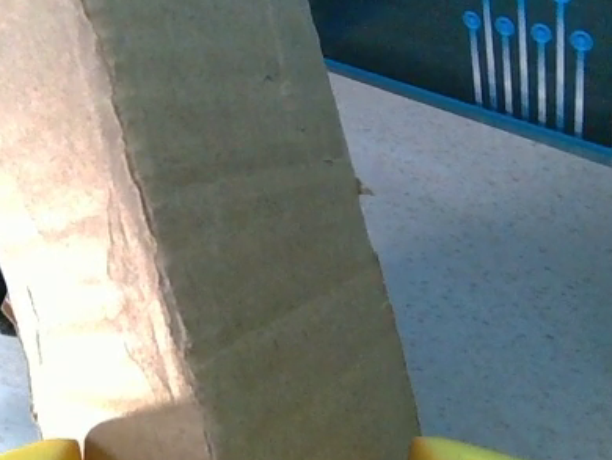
By how much does the camera's distance to the spot at <559, 157> exceed its distance to the spot at <255, 292>?
(A) 226 mm (B) 475 mm
(B) 475 mm
What distance is the spot at <255, 386> from the camera at?
(A) 41 mm (B) 83 mm (C) 170 mm (D) 20 mm
(B) 83 mm
In terms of depth, which comes first from the camera: the spot at <314, 429> or the spot at <416, 33>?
(A) the spot at <314, 429> (B) the spot at <416, 33>
(A) the spot at <314, 429>
Tell me which of the spot at <374, 454> and the spot at <116, 262> is more distant from the lens.
(A) the spot at <116, 262> (B) the spot at <374, 454>
(B) the spot at <374, 454>
How far is it from the spot at <116, 262> over to the spot at <374, 454>?
(A) 36 mm (B) 52 mm
(B) 52 mm
How far is the spot at <559, 157> from the spot at <255, 386>?
(A) 380 mm (B) 755 mm (C) 269 mm (D) 535 mm
(D) 535 mm
Could you work out the distance between the spot at <314, 429> and the spot at <255, 292>? Give it in mm.
22 mm
